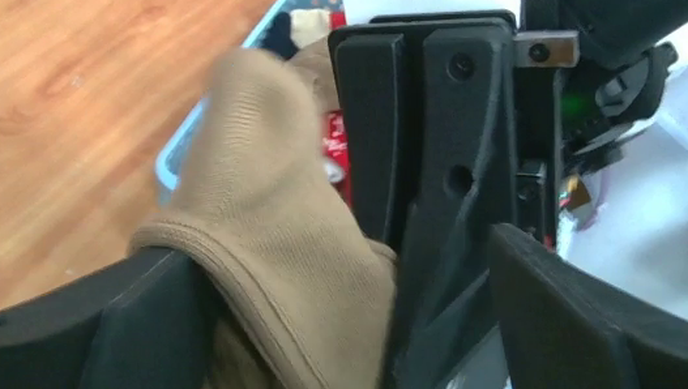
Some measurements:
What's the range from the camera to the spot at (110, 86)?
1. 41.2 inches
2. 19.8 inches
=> 2
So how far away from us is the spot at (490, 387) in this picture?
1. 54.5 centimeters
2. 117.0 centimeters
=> 1
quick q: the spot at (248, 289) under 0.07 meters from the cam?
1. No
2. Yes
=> 1
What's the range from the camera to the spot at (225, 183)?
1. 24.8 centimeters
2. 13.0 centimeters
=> 2
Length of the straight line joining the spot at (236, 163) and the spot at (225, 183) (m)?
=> 0.006 meters.
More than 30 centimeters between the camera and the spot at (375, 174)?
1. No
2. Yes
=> 1
